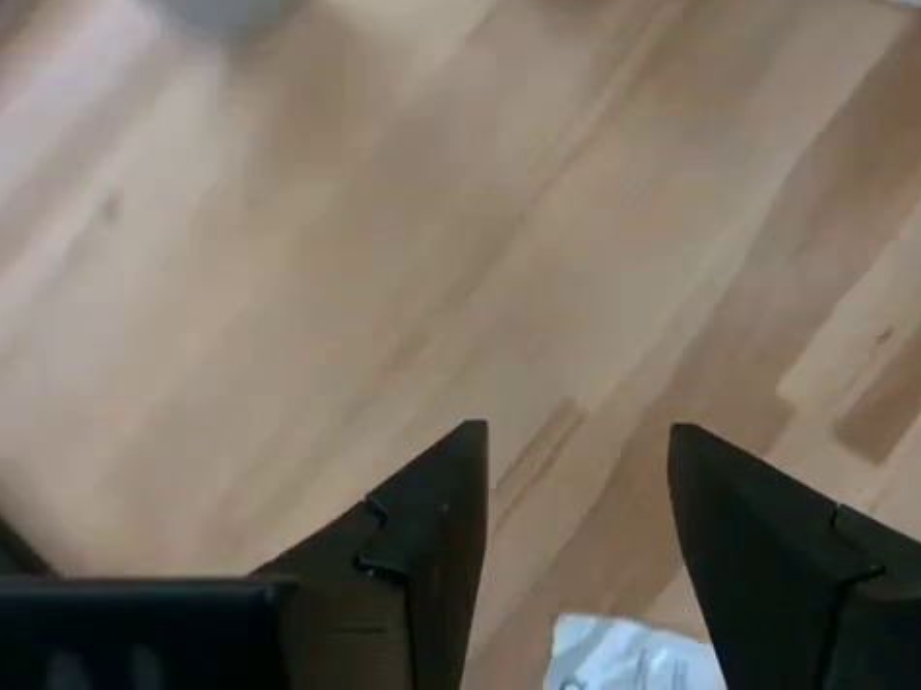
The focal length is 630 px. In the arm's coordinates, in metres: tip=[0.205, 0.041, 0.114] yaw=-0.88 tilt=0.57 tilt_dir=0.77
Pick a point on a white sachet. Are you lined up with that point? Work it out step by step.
White sachet: pixel (629, 658)
Going straight down, the gripper lands at: (577, 472)
Offset right in the image ≈ 0.017 m
Offset up in the image ≈ -0.063 m
Image right, in the arm's axes = (cos(yaw), sin(yaw)) = (cos(-0.88), sin(-0.88)) = (0.637, -0.771)
Image up, in the arm's axes = (-sin(yaw), cos(yaw)) = (0.771, 0.637)
Move = offset right × image right + offset up × image up = 0.017 × (0.637, -0.771) + (-0.063) × (0.771, 0.637) = (-0.038, -0.053) m
Goal = tip + move = (0.205, 0.041) + (-0.038, -0.053) = (0.167, -0.012) m
Length of the move = √((-0.038)² + (-0.053)²) = 0.065 m
Lined up (within 0.02 m)? 0.065 ≥ 0.02, so no
